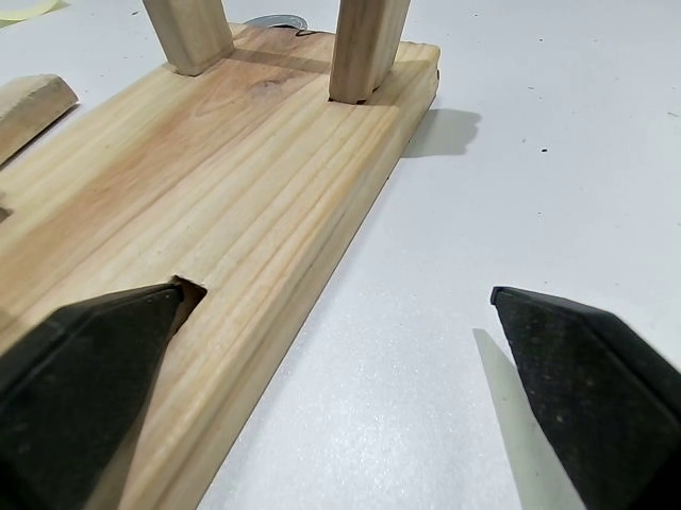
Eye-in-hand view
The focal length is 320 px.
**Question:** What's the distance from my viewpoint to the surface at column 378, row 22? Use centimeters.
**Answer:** 12.1

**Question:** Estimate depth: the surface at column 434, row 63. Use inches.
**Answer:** 6.6

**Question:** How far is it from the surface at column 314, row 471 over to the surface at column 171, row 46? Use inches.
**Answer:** 8.0

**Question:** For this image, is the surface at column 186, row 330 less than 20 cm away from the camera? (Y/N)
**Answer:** Y

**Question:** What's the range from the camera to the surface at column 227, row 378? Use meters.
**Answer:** 0.082

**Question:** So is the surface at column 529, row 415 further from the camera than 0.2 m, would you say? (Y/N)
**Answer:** N

